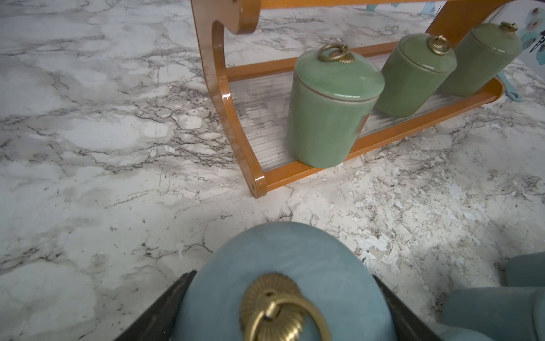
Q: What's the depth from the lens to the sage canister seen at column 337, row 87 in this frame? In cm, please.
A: 14.6cm.
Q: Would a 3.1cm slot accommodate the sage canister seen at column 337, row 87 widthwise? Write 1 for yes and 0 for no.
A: 0
